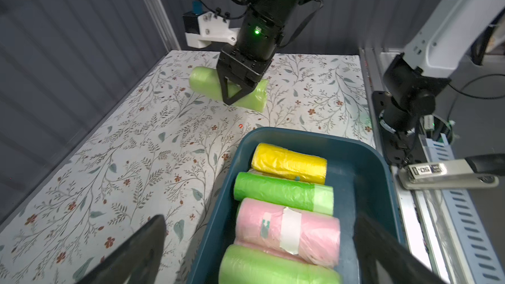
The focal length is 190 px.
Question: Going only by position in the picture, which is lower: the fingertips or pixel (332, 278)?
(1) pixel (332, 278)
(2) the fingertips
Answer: 1

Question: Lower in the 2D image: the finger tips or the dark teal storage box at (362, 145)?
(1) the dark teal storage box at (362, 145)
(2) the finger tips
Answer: 2

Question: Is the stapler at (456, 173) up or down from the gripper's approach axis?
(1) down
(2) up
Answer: 1

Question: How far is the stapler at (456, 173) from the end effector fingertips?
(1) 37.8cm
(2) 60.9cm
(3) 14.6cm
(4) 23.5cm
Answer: 1

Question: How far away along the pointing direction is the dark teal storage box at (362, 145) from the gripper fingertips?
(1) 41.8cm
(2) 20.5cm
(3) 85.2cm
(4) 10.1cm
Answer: 2

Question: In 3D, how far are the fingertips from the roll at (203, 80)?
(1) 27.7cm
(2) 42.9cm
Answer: 1

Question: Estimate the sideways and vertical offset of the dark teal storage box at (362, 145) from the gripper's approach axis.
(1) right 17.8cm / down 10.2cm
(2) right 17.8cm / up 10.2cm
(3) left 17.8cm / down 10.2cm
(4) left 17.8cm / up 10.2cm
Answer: 1

